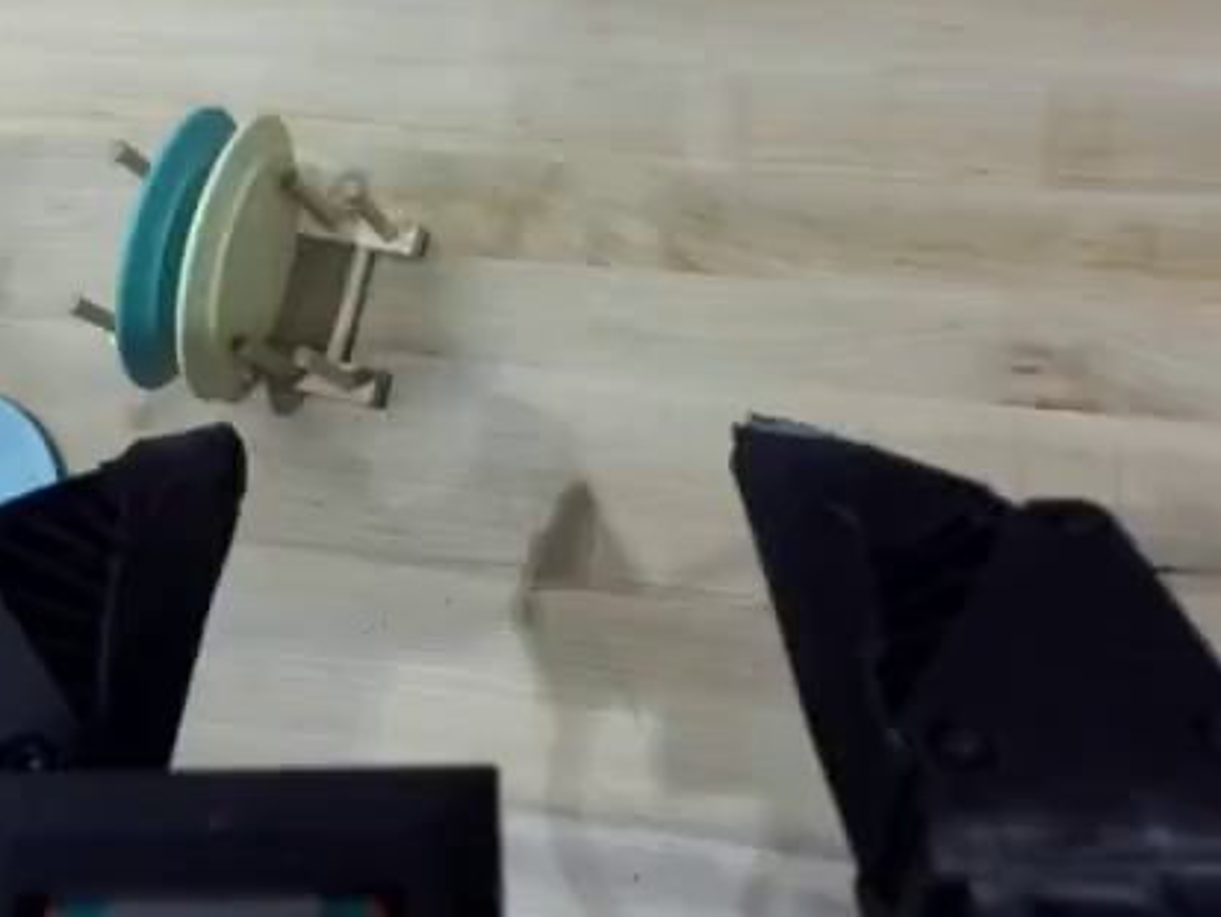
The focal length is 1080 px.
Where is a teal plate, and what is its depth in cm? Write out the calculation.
Position in the image: (204, 134)
Endpoints: (134, 382), (197, 109)
Size in pixels = sqrt((197 - 134)**2 + (382 - 109)**2) = 280 px
Actual size ~ 10.5 cm
Depth = focal length * actual size / size in pixels = 1080 * 10.5 / 280 = 40.5 cm
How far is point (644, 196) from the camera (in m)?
0.471
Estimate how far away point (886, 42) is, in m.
0.464
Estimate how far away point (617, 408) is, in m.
0.455
